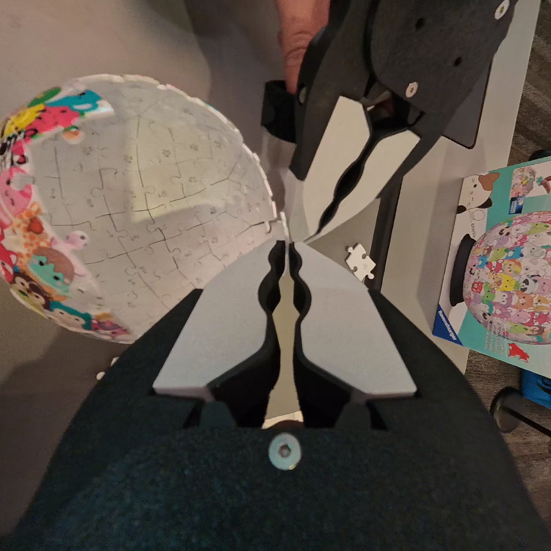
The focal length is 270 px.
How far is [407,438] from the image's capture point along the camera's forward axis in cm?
5.5

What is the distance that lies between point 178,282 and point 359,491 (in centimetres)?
10.8

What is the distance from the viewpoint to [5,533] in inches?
8.03

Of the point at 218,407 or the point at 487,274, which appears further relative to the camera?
the point at 487,274

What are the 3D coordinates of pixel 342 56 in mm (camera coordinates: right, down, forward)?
(26, -84, 98)

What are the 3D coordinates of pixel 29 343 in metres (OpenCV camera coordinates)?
(-0.169, 0.046, 0.195)

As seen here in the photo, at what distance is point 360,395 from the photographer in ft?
0.21

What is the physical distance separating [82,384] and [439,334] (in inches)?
13.63

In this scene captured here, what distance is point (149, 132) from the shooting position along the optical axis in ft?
0.36

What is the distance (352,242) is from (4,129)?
0.24 metres

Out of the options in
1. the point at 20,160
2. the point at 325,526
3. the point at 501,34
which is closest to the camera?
the point at 325,526

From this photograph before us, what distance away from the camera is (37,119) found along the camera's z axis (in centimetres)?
8.7

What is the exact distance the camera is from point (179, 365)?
0.07 metres

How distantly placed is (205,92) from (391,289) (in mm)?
256

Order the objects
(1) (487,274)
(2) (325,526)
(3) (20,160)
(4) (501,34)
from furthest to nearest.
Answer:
1. (1) (487,274)
2. (4) (501,34)
3. (3) (20,160)
4. (2) (325,526)

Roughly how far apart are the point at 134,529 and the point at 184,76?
256 millimetres

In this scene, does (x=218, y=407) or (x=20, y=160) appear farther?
(x=20, y=160)

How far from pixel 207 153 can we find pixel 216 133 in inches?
0.42

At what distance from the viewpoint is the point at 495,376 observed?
4.514ft

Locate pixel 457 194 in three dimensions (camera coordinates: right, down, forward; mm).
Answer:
(217, -98, 303)

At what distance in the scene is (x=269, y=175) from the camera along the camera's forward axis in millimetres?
234

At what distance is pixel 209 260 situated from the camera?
0.493ft

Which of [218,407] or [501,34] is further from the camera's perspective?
[501,34]
